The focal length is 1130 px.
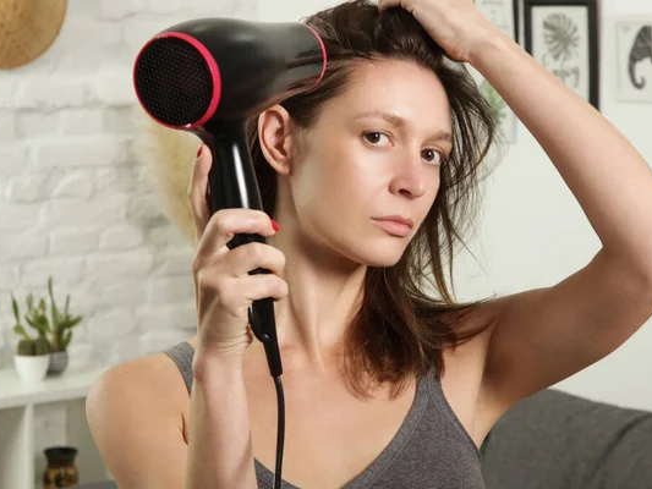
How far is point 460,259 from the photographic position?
352cm

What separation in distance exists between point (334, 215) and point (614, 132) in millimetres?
331

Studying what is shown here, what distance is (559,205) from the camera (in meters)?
3.34

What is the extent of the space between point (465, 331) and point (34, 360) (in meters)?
1.77

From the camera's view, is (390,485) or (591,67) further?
(591,67)

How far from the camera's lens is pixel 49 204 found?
3.15 meters

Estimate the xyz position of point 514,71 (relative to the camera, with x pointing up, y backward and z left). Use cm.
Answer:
(19, -123, -21)

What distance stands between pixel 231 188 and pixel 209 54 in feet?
0.47

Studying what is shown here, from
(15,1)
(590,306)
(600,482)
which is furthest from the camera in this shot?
(15,1)

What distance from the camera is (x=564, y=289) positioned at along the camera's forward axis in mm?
1356

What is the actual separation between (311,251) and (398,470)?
294 millimetres

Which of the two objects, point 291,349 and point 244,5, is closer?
point 291,349

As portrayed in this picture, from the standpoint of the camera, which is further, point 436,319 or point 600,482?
point 600,482

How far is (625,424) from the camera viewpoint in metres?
2.17

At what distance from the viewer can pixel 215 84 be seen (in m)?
0.98

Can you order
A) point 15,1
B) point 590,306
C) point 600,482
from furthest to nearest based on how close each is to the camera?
point 15,1 → point 600,482 → point 590,306

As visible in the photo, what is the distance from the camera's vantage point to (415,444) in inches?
56.0

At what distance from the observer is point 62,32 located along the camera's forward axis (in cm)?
315

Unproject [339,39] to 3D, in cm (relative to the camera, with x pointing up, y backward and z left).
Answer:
(26, -142, -2)

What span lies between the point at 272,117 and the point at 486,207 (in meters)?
2.10

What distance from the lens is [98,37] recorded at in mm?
3203

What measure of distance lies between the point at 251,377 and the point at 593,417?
1007 mm

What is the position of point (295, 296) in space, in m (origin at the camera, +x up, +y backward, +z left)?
(-0.07, -1.47, 0.04)
